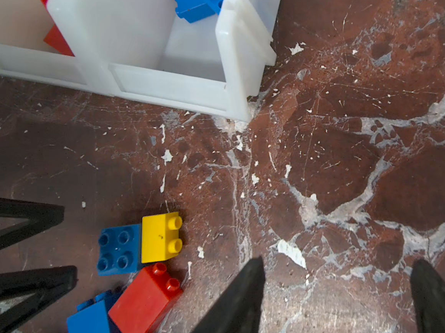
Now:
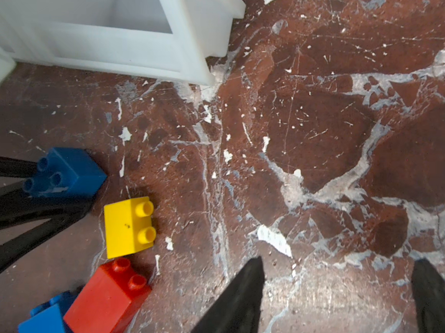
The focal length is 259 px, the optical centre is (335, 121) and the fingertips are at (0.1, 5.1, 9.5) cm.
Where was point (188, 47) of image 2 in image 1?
[237, 94]
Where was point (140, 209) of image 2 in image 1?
[172, 223]
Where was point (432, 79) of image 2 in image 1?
[427, 125]
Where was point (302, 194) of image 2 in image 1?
[317, 215]
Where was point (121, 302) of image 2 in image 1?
[160, 301]
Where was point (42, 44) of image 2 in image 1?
[113, 82]
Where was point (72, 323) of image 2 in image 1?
[116, 318]
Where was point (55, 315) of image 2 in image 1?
[101, 310]
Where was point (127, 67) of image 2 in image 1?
[180, 103]
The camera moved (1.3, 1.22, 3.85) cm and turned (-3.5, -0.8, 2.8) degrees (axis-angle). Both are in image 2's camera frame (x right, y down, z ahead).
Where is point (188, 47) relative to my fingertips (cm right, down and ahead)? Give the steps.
Match in image 1: (237, 94)
Lens distortion: small
With the camera's turn undone = (237, 94) rotated by (3.5, 0.8, -2.8) degrees = (239, 83)
Parallax in x = 239 - 188 = 51 px
Pixels from centre = 239 - 335 = -96 px
Depth = (focal length × move right - pixels from centre × move ahead) / parallax = (259 × 1.3 - (-96) × 3.85) / 51 = (336.7 - (-369.6)) / 51 = 706.3 / 51 = 13.8 cm
Right of the camera ≈ -7.8 cm
Down from the camera ≈ -3.7 cm
From the fingertips = (right, down, depth) - fingertips = (-7.8, -3.7, 13.8) - (0.1, 5.1, 9.5) = (-7.9, -8.8, 4.3) cm
Between the fingers? no
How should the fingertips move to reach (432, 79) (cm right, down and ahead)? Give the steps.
Match in image 1: (427, 125)
Lens distortion: small, but non-square pixels can throw off triangulation
Depth by eye ≈ 16.7 cm
Right of the camera = (x - centre x) × depth / focal length = (432 - 335) × 16.7 / 259 = 6.3 cm
Down from the camera = (y - centre y) × depth / focal length = (79 - 121) × 16.7 / 259 = -2.7 cm
From the fingertips = (right, down, depth) - fingertips = (6.3, -2.7, 16.7) - (0.1, 5.1, 9.5) = (6.2, -7.8, 7.2) cm
Between the fingers? no
